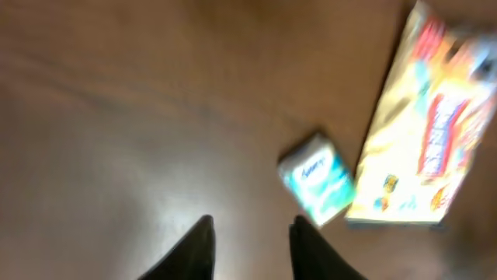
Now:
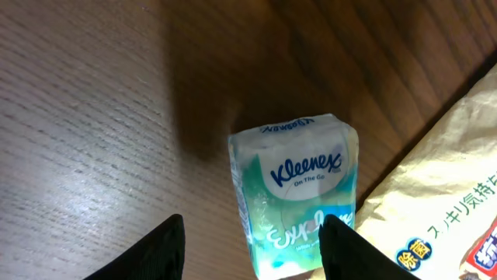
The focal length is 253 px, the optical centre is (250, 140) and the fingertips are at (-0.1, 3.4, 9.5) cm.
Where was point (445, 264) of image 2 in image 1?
[409, 181]
